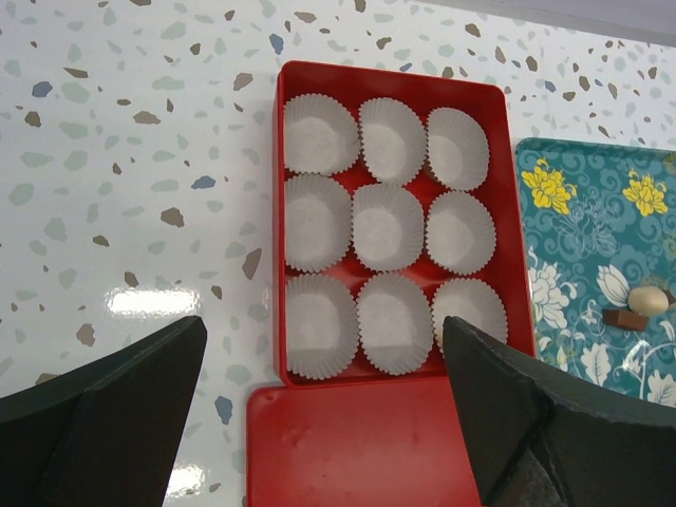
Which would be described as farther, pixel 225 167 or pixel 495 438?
pixel 225 167

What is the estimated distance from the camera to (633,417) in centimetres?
6.1

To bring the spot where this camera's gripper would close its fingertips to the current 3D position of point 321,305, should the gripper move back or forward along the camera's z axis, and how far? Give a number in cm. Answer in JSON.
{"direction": "forward", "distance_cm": 19.6}

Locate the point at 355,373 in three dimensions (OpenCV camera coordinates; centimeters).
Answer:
(0.9, 9.7, 34.4)

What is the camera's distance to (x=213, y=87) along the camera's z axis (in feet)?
1.190

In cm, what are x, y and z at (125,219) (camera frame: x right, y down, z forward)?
(-17.4, -3.0, 32.5)

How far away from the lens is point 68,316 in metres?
0.303

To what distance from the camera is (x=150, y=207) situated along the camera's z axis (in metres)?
0.331

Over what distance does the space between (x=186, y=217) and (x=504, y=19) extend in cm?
41.0

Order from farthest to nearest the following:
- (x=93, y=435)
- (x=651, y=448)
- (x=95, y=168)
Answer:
(x=95, y=168) > (x=93, y=435) > (x=651, y=448)

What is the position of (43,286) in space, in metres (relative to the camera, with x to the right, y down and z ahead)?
(-0.224, 0.022, 0.302)

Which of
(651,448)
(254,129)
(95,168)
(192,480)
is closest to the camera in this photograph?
(651,448)

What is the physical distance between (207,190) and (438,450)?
296 millimetres

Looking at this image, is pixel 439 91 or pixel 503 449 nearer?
pixel 503 449

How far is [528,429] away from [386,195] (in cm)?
29.6

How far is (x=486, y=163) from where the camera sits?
1.247 feet

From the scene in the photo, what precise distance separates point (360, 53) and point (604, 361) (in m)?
0.391

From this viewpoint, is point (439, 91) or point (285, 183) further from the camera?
point (439, 91)

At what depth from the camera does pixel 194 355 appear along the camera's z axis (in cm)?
13.8

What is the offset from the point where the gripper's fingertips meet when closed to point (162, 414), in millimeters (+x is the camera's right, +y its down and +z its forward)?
(-42, 19, -36)

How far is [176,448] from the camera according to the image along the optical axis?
0.403ft

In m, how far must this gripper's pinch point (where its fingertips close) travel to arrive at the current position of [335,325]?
0.198

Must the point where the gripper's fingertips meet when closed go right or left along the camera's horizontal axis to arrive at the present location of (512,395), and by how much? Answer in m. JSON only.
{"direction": "right", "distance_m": 0.045}

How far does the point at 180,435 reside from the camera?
4.92 inches

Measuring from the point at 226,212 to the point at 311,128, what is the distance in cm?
10.8

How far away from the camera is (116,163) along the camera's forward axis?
0.331m

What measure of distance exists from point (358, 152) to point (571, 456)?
0.318 meters
